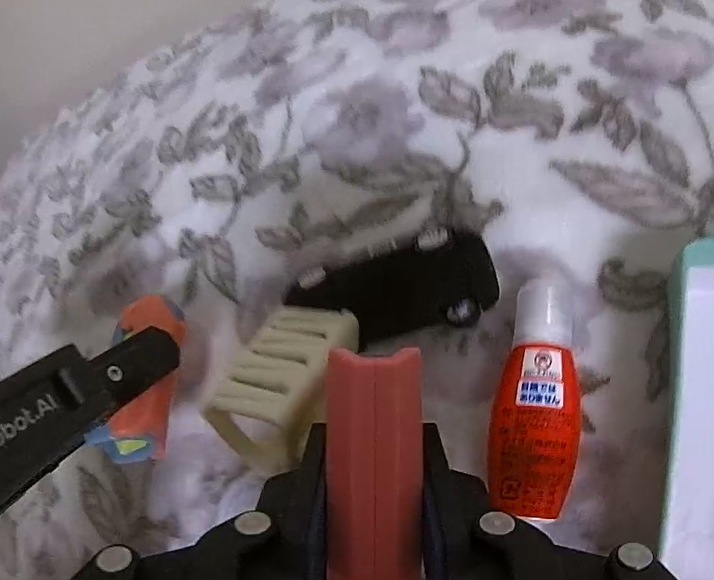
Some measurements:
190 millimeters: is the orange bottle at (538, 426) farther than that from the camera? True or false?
false
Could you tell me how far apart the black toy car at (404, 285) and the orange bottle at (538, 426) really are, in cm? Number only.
6.1
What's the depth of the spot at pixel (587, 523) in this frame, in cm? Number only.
11.5
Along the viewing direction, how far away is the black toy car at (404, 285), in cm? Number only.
14.7
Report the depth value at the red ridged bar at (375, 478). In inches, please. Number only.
3.5
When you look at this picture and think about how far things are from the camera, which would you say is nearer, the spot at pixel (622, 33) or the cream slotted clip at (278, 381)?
cream slotted clip at (278, 381)
